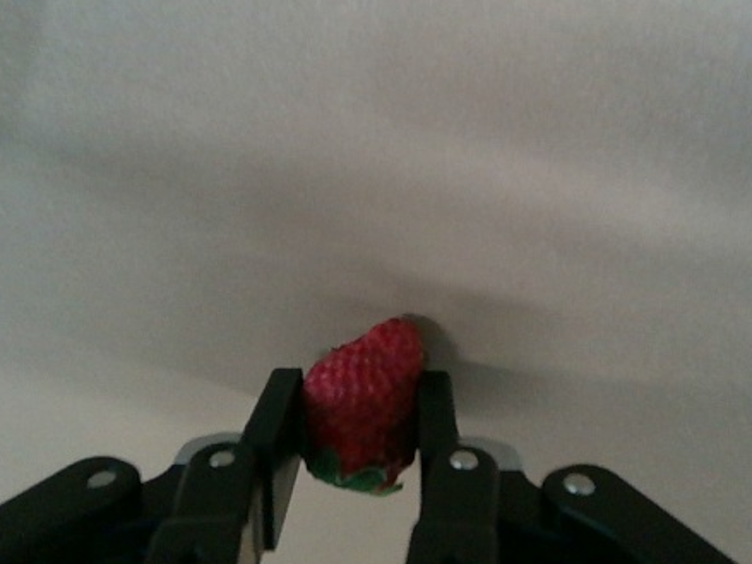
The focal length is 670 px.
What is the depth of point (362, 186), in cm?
14.7
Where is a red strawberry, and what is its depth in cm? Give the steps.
Location: (364, 395)
Edge pixels: (351, 489), (367, 330)
Size in pixels = √((367 − 351)² + (489 − 330)²) = 160 px
True size ≈ 3.3 cm
Depth = focal length × true size ÷ size in pixels = 670 × 3.3 ÷ 160 = 13.8 cm
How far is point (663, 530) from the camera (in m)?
0.098
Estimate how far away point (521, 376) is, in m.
0.155
